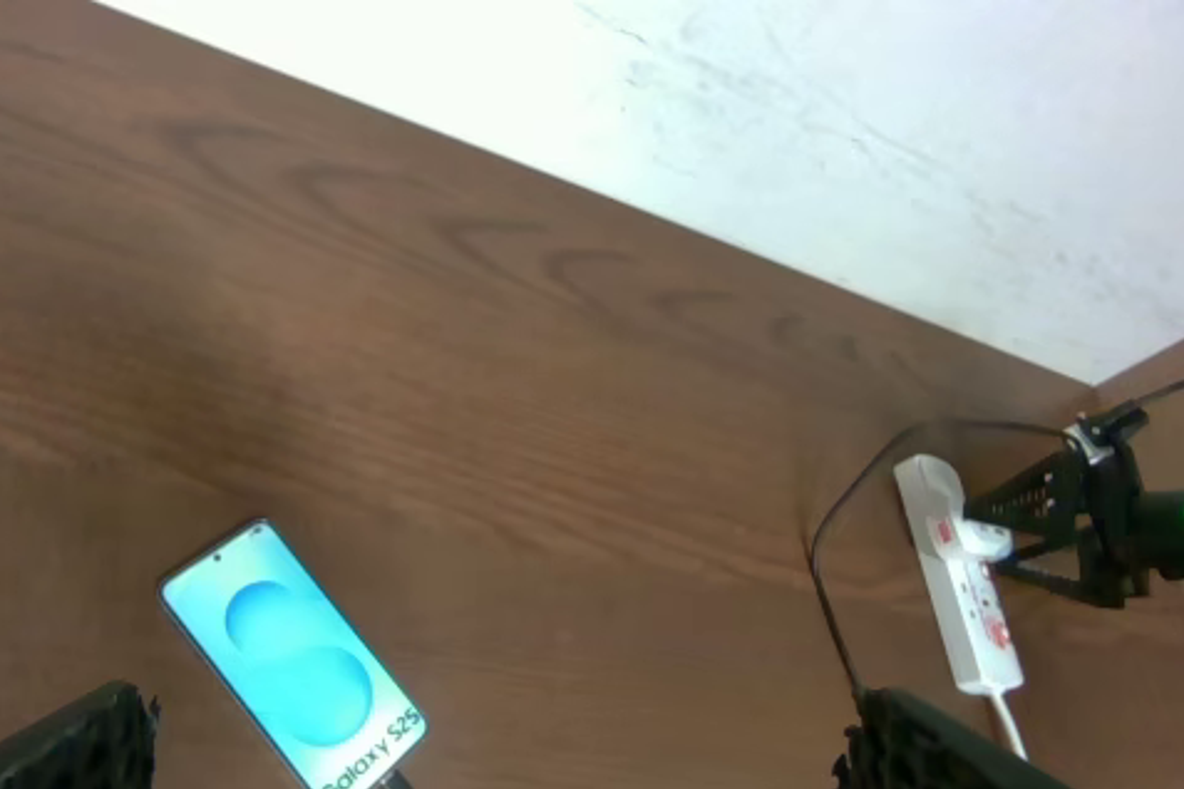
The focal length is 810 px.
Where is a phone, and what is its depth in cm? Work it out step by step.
Position in the image: (331, 708)
Opposite edges: (207, 553), (384, 777)
Size in the image = sqrt((384 - 207)**2 + (777 - 553)**2) = 285 px
Actual size ~ 14.5 cm
Distance = focal length * actual size / size in the image = 810 * 14.5 / 285 = 41.2 cm
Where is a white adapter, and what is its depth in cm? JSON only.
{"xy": [959, 544], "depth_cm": 65.3}
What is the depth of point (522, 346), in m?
0.59
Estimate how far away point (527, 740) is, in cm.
45.7
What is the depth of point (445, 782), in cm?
42.5
